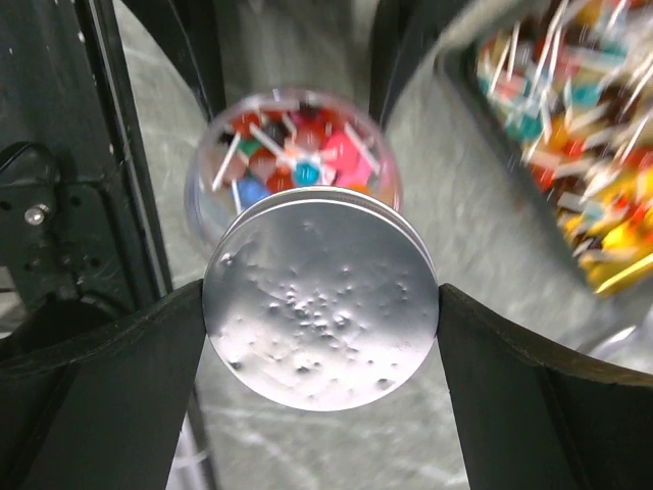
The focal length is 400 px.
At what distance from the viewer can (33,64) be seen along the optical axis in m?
0.210

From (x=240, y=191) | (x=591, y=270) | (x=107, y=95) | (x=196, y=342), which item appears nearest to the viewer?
(x=196, y=342)

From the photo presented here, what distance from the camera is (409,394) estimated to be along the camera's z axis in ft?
1.068

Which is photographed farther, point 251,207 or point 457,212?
point 457,212

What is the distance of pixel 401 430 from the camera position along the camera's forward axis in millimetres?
342

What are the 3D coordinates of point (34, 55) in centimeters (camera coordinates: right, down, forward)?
(-15.8, -9.8, 20.8)

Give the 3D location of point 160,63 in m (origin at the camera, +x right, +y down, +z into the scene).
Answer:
(-0.094, -0.097, 0.216)

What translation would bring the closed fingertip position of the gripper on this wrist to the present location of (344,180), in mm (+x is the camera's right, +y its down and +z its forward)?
(10, -50, 51)

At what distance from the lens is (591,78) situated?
0.721 ft

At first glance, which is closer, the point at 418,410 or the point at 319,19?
the point at 319,19

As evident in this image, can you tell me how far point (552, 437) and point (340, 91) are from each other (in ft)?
0.667

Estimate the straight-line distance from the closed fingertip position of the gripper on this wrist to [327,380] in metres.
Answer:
0.032

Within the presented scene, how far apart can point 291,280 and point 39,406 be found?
0.257ft

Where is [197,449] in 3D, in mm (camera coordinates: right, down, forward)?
(-115, 174, 334)

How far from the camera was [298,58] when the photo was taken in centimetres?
22.0

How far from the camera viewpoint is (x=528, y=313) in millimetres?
302

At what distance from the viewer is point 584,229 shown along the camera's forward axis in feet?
0.834

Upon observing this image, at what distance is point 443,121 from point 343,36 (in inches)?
2.98

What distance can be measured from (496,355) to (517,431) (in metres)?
0.016

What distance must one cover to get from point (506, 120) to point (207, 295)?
18.7cm

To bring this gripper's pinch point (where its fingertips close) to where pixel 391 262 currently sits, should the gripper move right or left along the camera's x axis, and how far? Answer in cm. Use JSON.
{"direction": "right", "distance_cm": 2.4}

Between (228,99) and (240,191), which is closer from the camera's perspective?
(240,191)

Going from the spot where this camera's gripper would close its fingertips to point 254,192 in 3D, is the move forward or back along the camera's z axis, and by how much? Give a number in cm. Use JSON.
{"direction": "forward", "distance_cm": 4.7}

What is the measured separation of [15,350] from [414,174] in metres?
0.233

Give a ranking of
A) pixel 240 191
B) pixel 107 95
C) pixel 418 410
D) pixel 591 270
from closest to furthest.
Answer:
1. pixel 240 191
2. pixel 107 95
3. pixel 591 270
4. pixel 418 410

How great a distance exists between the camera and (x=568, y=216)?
252mm

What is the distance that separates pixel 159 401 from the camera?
108mm
